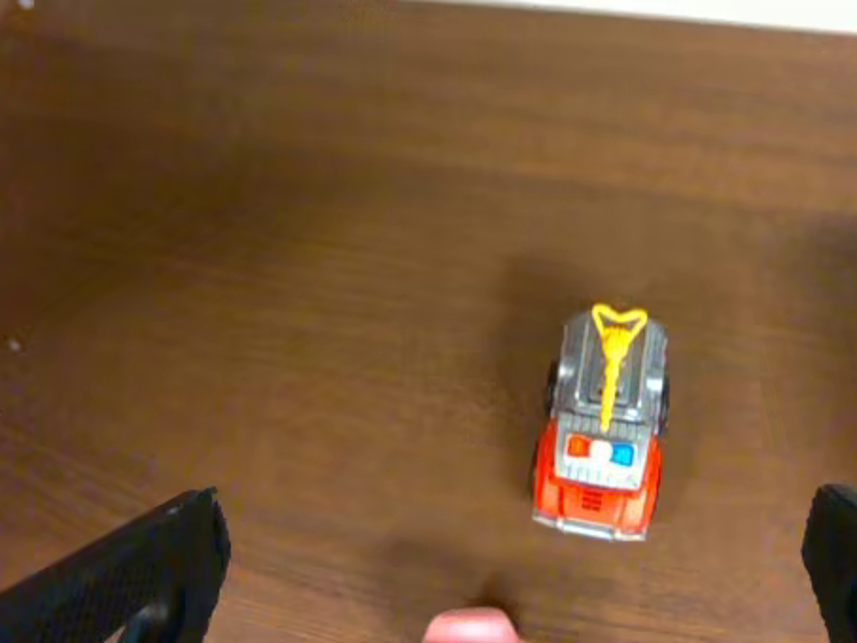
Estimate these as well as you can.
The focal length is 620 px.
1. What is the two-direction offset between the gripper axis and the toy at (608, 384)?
Right: 3.9 centimeters; down: 7.8 centimeters
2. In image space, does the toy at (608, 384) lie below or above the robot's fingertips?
Above
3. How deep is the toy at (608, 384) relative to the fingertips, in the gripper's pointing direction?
15.6 centimeters
